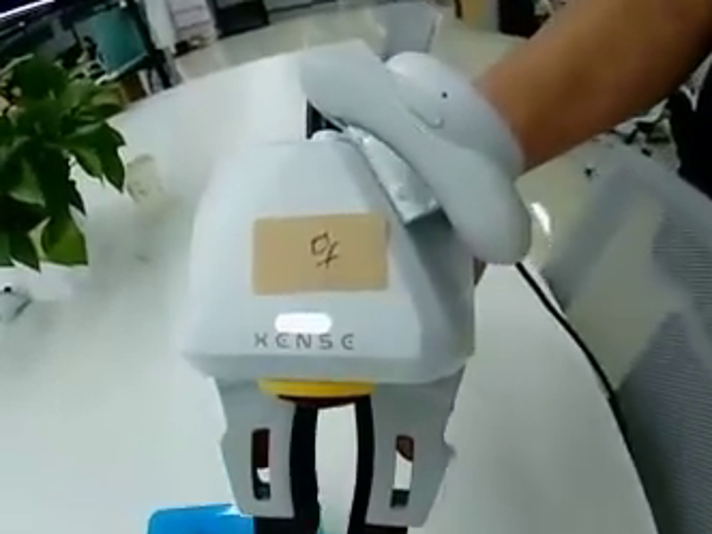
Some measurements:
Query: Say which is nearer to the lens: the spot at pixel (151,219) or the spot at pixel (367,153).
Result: spot at pixel (367,153)
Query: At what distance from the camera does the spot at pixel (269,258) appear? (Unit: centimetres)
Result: 8.6
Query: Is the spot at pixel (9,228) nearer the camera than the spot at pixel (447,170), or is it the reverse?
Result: spot at pixel (447,170)
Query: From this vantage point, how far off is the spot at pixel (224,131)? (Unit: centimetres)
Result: 94.5
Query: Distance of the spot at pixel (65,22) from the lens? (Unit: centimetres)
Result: 413.2
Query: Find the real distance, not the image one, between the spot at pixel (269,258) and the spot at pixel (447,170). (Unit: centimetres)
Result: 3.8
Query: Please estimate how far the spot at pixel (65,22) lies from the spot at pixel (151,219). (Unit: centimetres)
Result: 555.6
